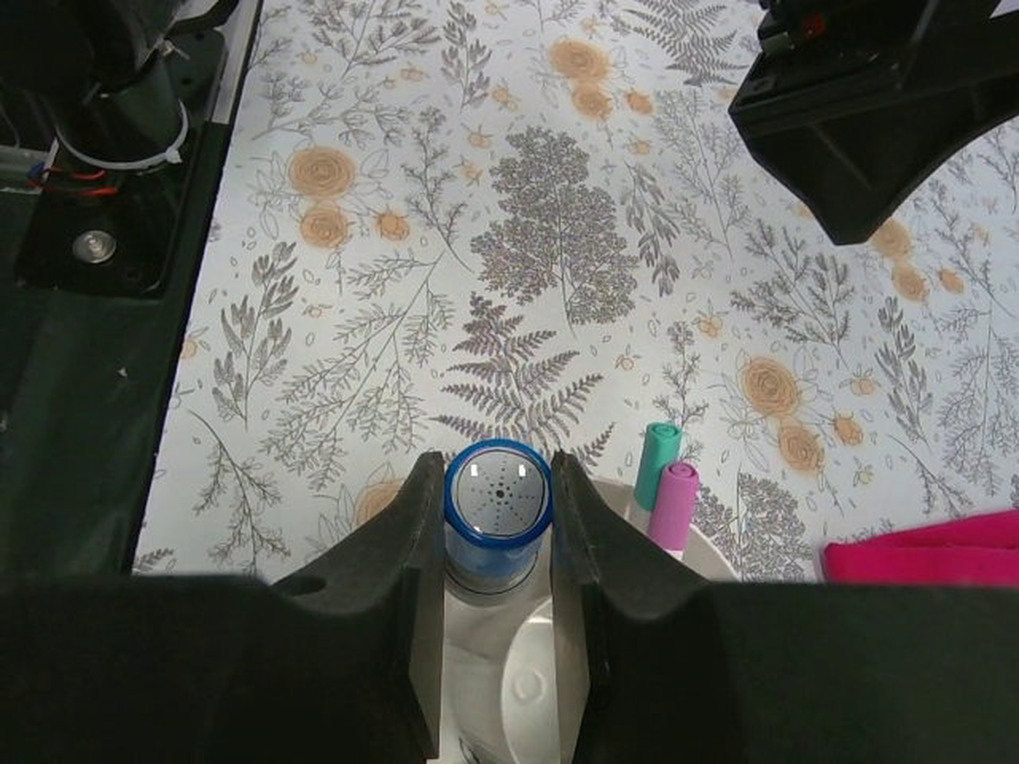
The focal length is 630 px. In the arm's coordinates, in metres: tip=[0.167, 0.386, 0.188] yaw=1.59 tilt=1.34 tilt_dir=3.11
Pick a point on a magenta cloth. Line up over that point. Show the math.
Magenta cloth: pixel (975, 549)
Going straight down, the gripper lands at: (504, 469)
Error right in the image ≈ 0.286 m
Error up in the image ≈ 0.024 m, after correcting for the viewing angle (in raw pixels, the point is below the landing spot)
Image right, in the arm's axes = (cos(yaw), sin(yaw)) = (cos(1.59), sin(1.59)) = (-0.019, 1.000)
Image up, in the arm's axes = (-sin(yaw), cos(yaw)) = (-1.000, -0.019)
Move = error right · image right + error up · image up = 0.286 · (-0.019, 1.000) + 0.024 · (-1.000, -0.019) = (-0.029, 0.286) m
Goal = tip + move = (0.167, 0.386) + (-0.029, 0.286) = (0.138, 0.672) m
Distance to move = √((-0.029)² + 0.286²) = 0.287 m
Lined up to begin with (within 0.02 m)? 0.287 ≥ 0.02, so no
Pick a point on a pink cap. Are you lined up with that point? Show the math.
Pink cap: pixel (680, 481)
Going straight down, the gripper lands at: (504, 469)
Error right in the image ≈ 0.067 m
Error up in the image ≈ 0.015 m
Image right, in the arm's axes = (cos(yaw), sin(yaw)) = (cos(1.59), sin(1.59)) = (-0.019, 1.000)
Image up, in the arm's axes = (-sin(yaw), cos(yaw)) = (-1.000, -0.019)
Move = error right · image right + error up · image up = 0.067 · (-0.019, 1.000) + 0.015 · (-1.000, -0.019) = (-0.016, 0.067) m
Goal = tip + move = (0.167, 0.386) + (-0.016, 0.067) = (0.151, 0.453) m
Distance to move = √((-0.016)² + 0.067²) = 0.069 m
Lined up (within 0.02 m)? 0.069 ≥ 0.02, so no
